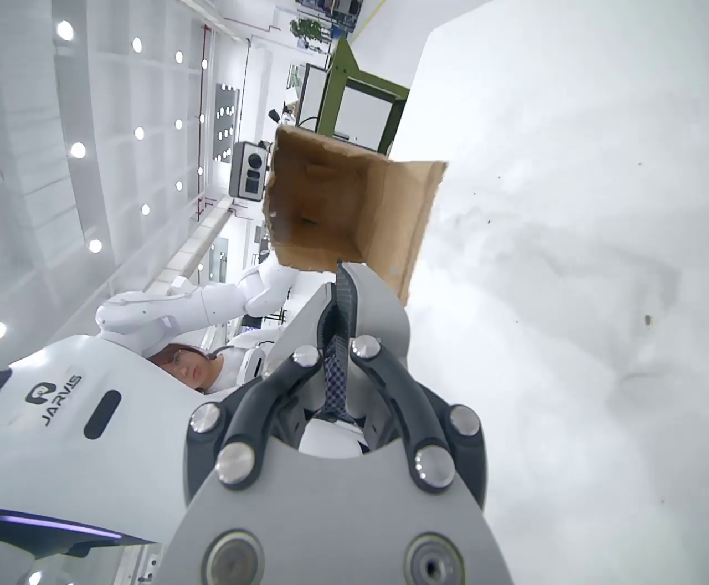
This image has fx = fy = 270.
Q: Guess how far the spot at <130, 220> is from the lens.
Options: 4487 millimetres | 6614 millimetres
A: 4487 millimetres
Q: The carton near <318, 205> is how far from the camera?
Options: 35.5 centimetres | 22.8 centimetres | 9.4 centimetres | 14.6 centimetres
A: 22.8 centimetres
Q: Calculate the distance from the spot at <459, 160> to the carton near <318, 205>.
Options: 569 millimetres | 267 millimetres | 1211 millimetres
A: 267 millimetres
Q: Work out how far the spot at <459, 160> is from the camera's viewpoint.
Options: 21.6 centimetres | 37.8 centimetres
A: 37.8 centimetres
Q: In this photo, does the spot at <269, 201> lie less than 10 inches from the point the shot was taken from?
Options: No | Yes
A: Yes
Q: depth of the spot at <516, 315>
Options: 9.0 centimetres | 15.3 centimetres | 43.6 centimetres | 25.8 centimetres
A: 25.8 centimetres
